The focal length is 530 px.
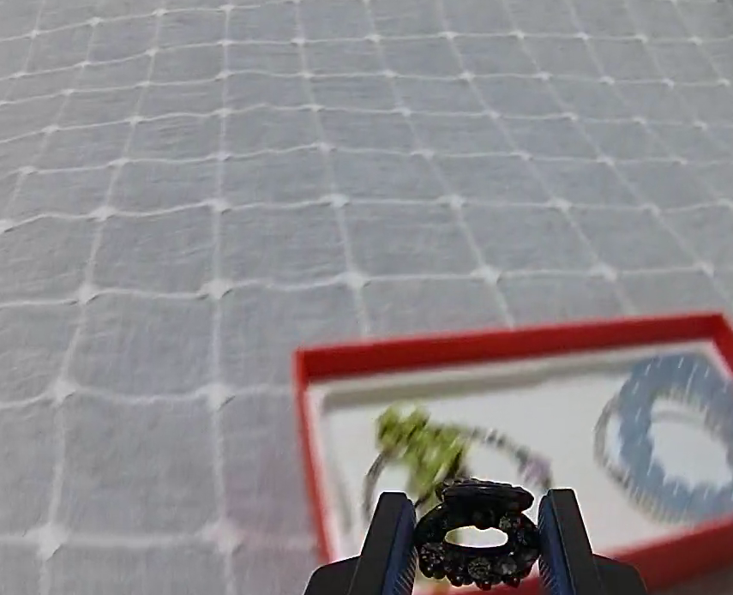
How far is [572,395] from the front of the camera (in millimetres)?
225

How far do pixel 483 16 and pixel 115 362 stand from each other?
50.8cm

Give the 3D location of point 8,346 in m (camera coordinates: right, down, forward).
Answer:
(-0.184, 0.021, 0.281)

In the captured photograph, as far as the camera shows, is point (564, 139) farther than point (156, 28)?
No

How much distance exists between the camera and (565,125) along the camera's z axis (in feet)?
1.626

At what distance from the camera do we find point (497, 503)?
0.116 metres

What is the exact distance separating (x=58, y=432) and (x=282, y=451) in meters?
0.101

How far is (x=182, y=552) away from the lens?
0.212 meters

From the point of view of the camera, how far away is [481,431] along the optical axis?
0.700ft

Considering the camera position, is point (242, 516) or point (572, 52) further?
point (572, 52)

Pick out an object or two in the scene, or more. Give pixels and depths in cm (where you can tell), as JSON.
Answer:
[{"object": "red box", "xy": [538, 346], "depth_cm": 22.8}, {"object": "blue bead bracelet", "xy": [683, 439]}, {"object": "black hair clip", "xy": [479, 537], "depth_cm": 11.5}]

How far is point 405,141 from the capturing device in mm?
448

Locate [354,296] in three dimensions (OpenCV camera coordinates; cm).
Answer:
(-0.6, -0.1, 31.7)

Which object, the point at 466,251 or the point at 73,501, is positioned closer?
the point at 73,501

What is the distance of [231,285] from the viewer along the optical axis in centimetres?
31.9

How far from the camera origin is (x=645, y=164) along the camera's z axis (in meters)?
0.455

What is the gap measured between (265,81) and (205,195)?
17.9cm

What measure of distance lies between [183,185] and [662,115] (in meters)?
0.422
